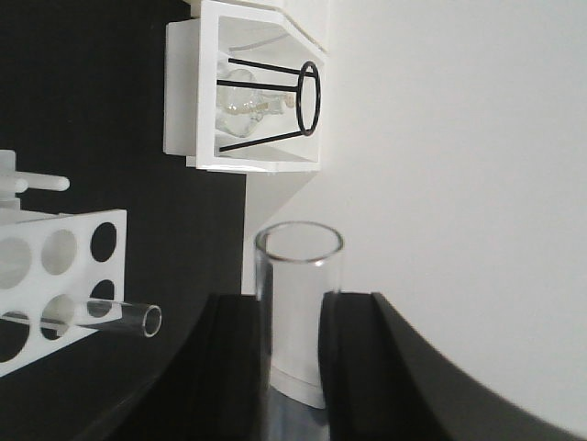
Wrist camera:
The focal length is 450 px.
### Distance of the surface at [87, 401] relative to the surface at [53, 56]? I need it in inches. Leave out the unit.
12

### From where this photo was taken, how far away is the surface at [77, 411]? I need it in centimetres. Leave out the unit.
41

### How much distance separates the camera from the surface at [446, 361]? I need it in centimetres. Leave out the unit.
9

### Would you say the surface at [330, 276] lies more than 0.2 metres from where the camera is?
No.

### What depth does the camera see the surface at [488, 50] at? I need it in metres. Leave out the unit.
0.57

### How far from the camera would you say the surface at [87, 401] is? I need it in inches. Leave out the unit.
17

